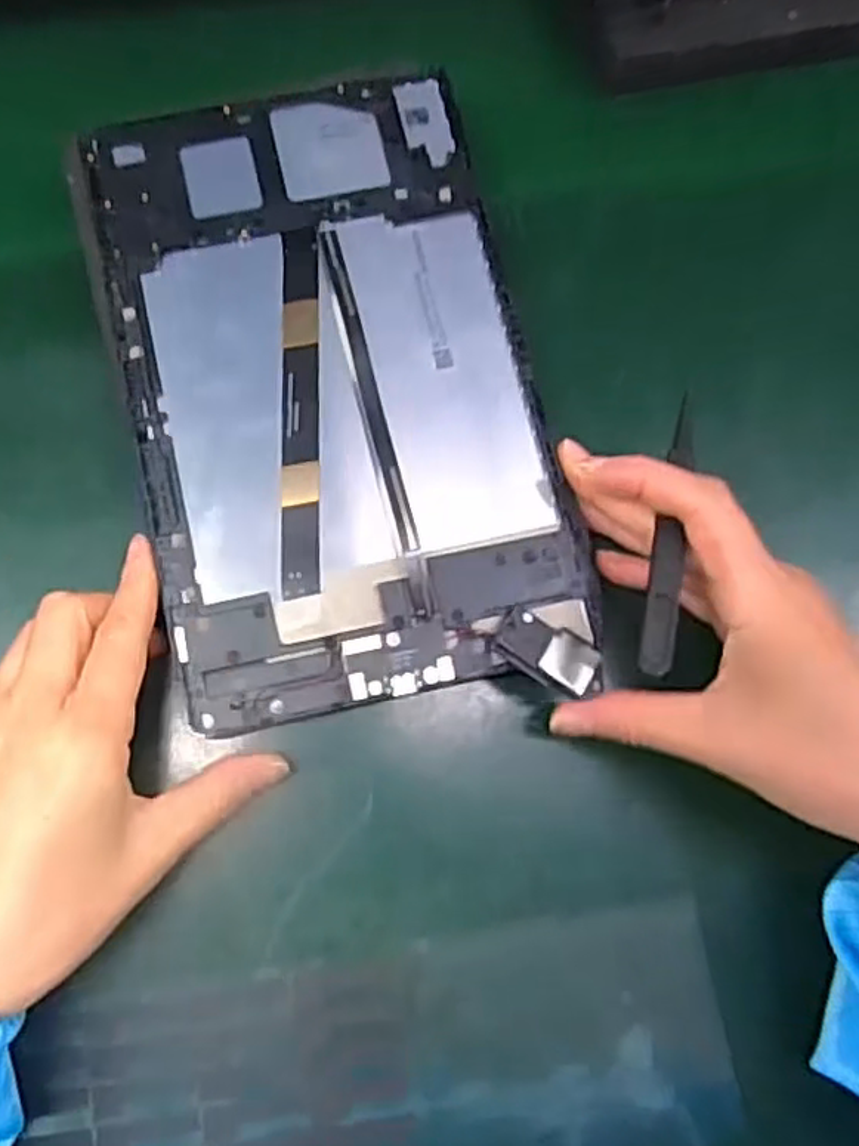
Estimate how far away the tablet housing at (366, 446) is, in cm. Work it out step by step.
Endpoints: (265, 97), (396, 700)
Actual span ~ 23.1 cm
Span in pixels = sqrt((396 - 265)**2 + (700 - 97)**2) = 617 px
Focal length ~ 900 px
Depth = focal length * actual span / span in pixels = 900 * 23.1 / 617 = 33.7 cm
